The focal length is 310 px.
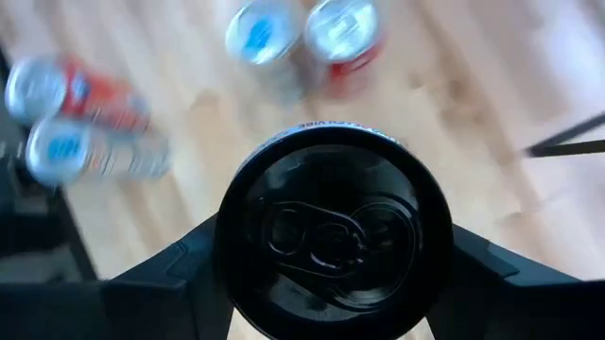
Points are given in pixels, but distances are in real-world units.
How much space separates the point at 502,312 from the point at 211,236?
66 millimetres

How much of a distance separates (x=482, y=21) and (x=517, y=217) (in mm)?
225

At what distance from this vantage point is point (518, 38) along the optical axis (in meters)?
0.344

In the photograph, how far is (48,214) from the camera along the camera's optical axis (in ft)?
1.237

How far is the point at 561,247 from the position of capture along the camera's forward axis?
33.3cm

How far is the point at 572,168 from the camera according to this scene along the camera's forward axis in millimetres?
334

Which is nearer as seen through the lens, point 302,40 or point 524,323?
point 524,323

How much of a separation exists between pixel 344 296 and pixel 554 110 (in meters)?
0.391

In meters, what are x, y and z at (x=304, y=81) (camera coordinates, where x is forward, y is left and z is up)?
(0.364, -0.005, 0.102)

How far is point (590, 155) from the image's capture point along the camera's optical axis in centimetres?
33.3

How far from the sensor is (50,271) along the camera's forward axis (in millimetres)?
375

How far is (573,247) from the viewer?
0.332m

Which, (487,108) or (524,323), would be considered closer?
(524,323)

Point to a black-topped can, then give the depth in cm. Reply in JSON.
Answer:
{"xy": [332, 231], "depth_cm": 7.2}

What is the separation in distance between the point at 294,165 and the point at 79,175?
9.82 inches

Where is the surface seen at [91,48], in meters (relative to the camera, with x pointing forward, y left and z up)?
(0.390, 0.268, 0.152)

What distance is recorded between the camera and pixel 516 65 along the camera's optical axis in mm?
343

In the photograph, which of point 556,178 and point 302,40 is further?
point 556,178
